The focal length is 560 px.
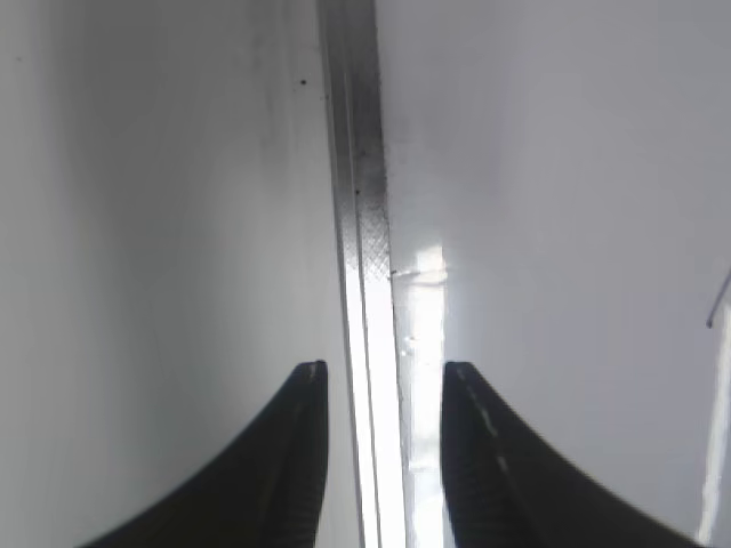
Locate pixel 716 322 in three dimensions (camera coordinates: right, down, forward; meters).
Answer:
(0.130, 0.025, 0.210)

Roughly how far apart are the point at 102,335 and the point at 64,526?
81mm

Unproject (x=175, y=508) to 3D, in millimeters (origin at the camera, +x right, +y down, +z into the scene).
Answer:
(-22, 30, 67)

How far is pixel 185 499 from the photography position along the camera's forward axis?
69mm

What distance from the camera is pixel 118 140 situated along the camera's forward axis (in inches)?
7.44

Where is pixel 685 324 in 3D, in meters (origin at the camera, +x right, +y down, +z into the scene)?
(0.118, 0.026, 0.210)

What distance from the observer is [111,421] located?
0.211m

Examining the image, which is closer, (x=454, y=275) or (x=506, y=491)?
(x=506, y=491)

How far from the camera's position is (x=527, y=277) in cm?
20.3

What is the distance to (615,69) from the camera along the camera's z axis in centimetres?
18.9

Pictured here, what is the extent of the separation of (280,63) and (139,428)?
0.142 metres

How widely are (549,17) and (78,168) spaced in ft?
0.537

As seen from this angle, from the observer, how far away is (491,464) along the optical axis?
0.263ft

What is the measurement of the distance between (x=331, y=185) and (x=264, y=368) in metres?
0.073

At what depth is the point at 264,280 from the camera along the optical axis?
20.2cm

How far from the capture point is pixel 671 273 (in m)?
0.205

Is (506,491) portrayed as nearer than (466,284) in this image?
Yes

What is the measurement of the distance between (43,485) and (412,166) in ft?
0.601

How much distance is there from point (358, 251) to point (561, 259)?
73 millimetres

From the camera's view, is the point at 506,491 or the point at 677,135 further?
the point at 677,135

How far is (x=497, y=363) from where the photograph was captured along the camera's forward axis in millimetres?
210
